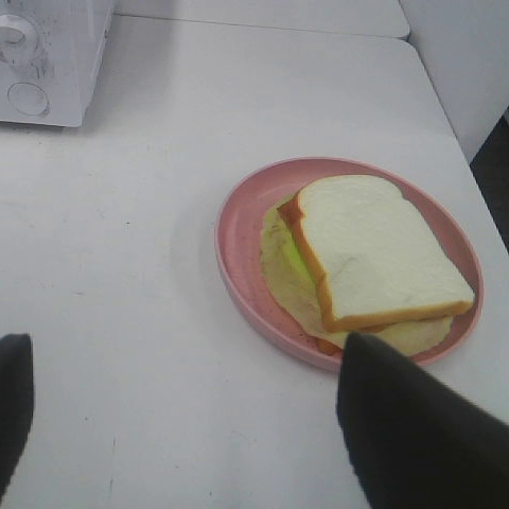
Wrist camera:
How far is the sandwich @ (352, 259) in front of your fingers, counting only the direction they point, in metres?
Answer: 0.251 metres.
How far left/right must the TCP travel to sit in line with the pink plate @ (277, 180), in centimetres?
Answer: Right by 8.8 centimetres.
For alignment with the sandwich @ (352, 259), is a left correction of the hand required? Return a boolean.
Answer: False
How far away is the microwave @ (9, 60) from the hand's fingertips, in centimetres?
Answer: 39.2 centimetres.
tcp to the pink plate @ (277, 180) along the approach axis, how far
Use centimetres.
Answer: 36.2 centimetres.
